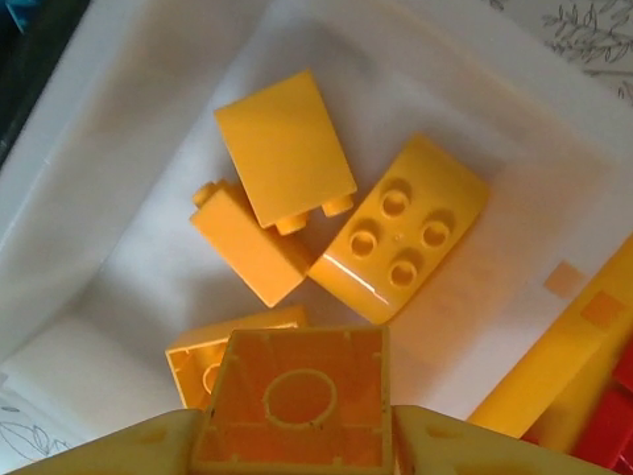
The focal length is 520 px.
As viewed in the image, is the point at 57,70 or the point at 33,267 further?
the point at 33,267

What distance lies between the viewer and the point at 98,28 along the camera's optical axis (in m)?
0.108

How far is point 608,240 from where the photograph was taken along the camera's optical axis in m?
0.108

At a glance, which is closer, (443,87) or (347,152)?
(443,87)

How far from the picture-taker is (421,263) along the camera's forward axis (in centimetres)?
16.7

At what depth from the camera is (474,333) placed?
123 mm

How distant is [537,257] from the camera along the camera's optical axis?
4.64 inches

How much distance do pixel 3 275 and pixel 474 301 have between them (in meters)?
0.120

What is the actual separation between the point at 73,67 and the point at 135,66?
0.044ft

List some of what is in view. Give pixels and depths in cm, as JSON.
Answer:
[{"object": "white bin", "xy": [128, 118], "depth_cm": 13.0}, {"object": "orange-yellow brick", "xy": [292, 409], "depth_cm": 8.9}, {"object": "orange-yellow bin", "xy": [602, 317], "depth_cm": 11.0}, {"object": "black bin", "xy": [1, 118], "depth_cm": 11.3}]

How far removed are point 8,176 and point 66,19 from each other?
38mm

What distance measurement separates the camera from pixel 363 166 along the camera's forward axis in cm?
18.2

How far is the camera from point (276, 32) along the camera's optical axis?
0.172 metres

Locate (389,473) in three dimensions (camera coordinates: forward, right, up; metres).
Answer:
(0.077, 0.011, -0.035)

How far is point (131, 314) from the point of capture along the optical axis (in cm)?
20.0

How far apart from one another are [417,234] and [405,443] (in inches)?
3.71

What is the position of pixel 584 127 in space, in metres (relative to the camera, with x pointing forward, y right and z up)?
(0.105, 0.054, 0.022)

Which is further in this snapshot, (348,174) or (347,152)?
(347,152)
